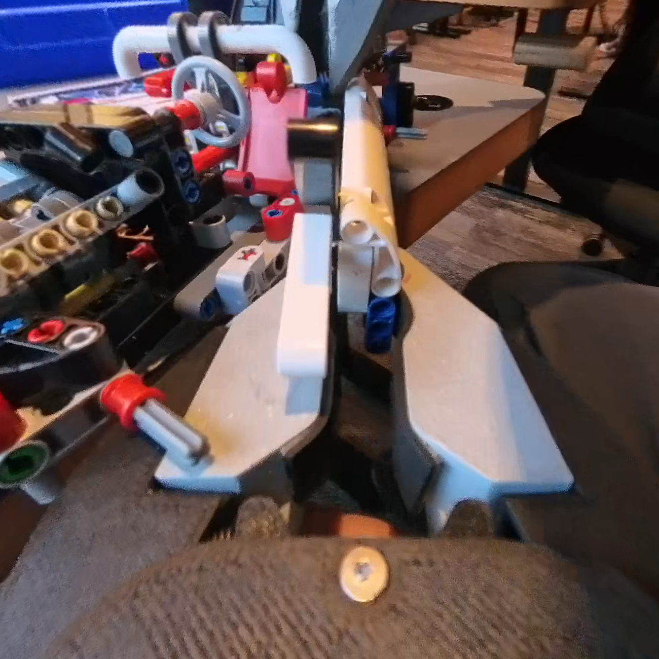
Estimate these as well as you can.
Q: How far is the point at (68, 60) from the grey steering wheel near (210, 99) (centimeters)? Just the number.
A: 31.9
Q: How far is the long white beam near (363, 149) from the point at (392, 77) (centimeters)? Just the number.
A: 8.0
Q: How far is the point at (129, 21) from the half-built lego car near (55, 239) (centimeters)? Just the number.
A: 35.8
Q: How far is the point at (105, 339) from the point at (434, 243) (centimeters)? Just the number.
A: 126.9
